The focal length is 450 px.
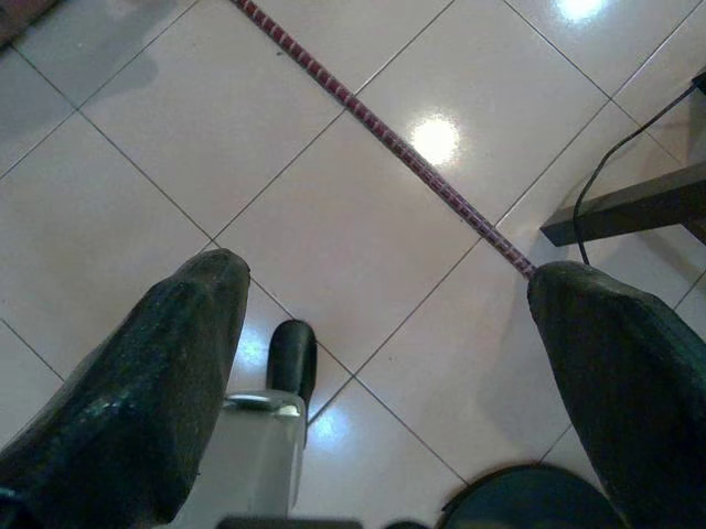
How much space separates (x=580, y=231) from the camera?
62.3cm

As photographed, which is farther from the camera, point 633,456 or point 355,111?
point 355,111

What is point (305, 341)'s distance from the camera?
63.5 centimetres

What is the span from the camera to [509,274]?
668 mm

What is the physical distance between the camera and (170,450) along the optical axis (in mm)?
66

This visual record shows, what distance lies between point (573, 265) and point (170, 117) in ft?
2.228

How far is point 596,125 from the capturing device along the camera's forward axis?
2.282 feet

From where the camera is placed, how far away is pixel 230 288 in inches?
3.56

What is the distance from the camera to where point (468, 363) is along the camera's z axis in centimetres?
65.3

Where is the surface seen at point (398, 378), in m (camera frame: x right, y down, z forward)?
(0.066, 0.173, 0.646)

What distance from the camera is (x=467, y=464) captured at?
642mm

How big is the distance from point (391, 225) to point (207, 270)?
0.584 m

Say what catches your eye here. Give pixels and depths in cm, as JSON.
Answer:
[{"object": "dark red tile strip", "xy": [375, 126], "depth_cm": 67.5}]

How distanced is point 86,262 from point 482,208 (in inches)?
22.99

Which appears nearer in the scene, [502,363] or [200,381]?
[200,381]

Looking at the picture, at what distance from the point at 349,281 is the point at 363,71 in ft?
1.047

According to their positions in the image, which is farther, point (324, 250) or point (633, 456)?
point (324, 250)

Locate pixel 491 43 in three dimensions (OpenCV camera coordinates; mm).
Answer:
(216, -337, 696)
